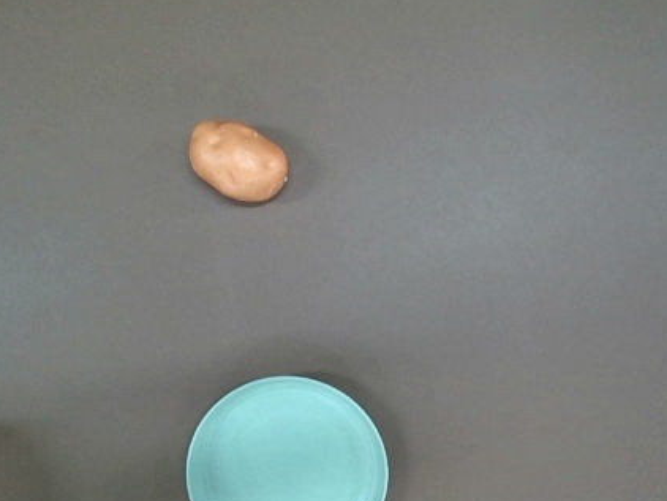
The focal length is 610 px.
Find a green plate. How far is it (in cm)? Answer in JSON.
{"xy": [285, 471], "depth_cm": 61.9}
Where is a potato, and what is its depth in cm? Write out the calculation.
Pixel: (241, 161)
Edges: (189, 137), (284, 185)
Size in pixels = sqrt((284 - 189)^2 + (185 - 137)^2) = 106 px
Physical size ≈ 9.3 cm
Distance = focal length * physical size / size in pixels = 610 * 9.3 / 106 = 53.5 cm
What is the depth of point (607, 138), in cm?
60.7
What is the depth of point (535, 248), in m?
0.61
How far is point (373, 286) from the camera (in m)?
0.61
